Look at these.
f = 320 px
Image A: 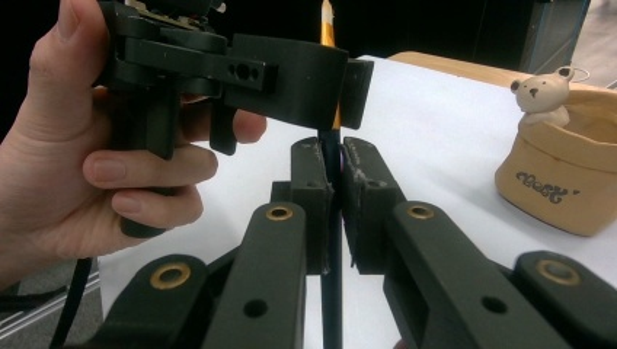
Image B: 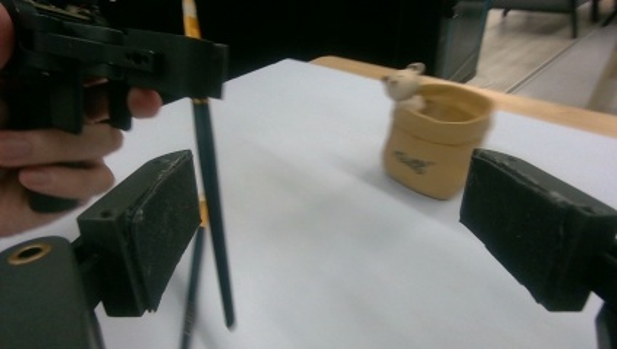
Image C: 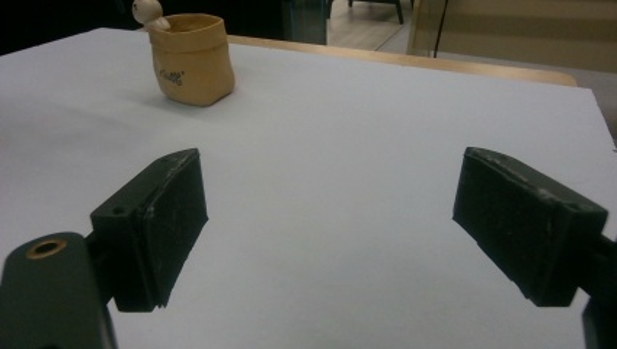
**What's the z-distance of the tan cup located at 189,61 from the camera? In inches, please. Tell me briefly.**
Roughly 12.1 in from the viewpoint.

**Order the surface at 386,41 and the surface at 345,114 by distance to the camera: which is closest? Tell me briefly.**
The surface at 345,114 is in front.

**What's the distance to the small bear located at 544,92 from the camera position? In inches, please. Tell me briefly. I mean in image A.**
Roughly 7.7 in from the viewpoint.

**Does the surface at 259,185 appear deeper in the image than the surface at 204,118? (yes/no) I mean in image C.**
No

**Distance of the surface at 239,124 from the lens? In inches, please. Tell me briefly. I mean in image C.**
Somewhere near 12.2 in.

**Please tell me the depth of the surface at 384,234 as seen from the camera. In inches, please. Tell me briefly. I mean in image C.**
I'd estimate 7.6 in.

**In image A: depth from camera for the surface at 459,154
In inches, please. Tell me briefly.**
It's roughly 12.4 in from the lens.

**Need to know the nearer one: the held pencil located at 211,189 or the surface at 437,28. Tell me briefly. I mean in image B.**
Closer: the held pencil located at 211,189

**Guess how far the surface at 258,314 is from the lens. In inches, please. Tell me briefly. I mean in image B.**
Somewhere near 8.2 in.

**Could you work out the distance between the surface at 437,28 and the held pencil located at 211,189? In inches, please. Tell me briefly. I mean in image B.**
Roughly 60.6 in.

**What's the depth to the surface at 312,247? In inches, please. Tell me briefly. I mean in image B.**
Its depth is about 9.8 in.

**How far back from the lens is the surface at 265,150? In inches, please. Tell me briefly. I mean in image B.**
It's 14.6 in away.

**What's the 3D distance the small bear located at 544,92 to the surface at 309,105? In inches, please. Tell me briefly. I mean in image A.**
Just about 7.1 in.

